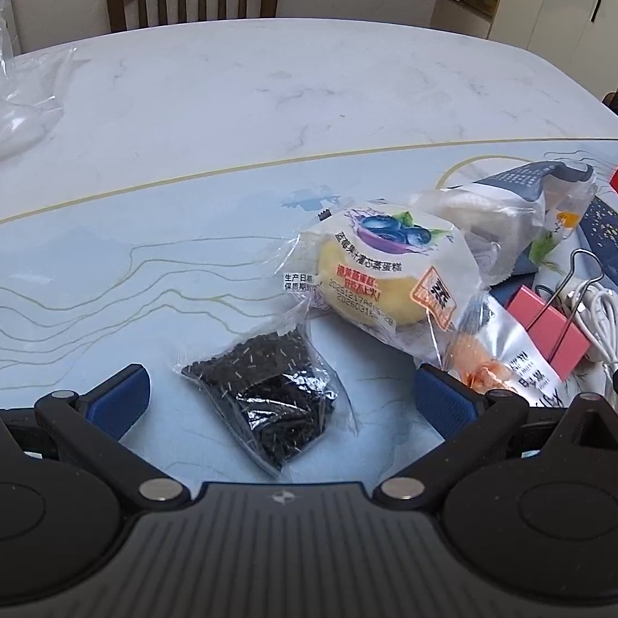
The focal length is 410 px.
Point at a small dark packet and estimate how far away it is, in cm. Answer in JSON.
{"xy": [273, 388], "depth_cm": 14.0}
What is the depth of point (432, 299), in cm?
14.0
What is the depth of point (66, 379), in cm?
16.0
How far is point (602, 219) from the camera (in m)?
0.28
